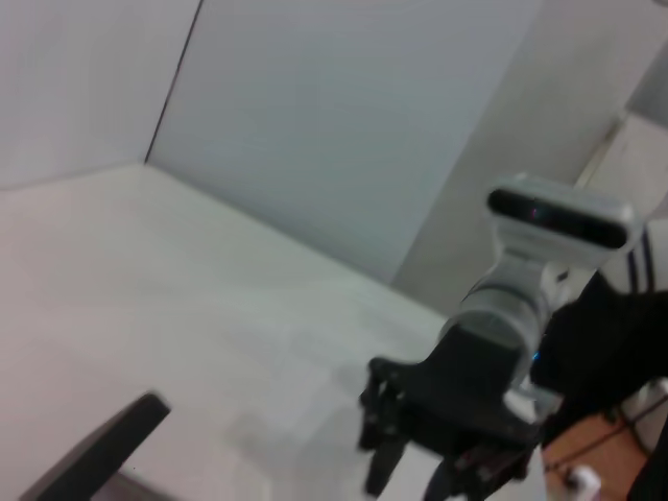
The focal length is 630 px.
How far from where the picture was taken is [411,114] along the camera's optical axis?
2.686 ft

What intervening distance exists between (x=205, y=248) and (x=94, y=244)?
0.13 meters

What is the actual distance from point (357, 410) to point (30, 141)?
403 millimetres

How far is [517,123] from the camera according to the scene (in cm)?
171.8

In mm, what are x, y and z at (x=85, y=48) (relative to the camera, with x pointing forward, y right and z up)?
(630, -237, 202)

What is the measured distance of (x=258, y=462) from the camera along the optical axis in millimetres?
439

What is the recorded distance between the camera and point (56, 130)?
0.65m

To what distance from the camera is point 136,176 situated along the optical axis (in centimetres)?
80.8

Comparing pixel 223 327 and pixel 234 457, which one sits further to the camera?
pixel 223 327

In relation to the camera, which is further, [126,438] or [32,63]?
[32,63]

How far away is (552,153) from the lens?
174.7 centimetres

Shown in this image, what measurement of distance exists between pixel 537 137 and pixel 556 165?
0.10 m

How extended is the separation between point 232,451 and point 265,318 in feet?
0.65

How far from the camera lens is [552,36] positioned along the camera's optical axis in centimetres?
164.5

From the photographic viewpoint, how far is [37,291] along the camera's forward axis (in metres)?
0.50

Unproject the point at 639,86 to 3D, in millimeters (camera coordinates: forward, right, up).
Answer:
(1715, 834, 449)

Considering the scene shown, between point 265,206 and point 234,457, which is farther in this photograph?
point 265,206
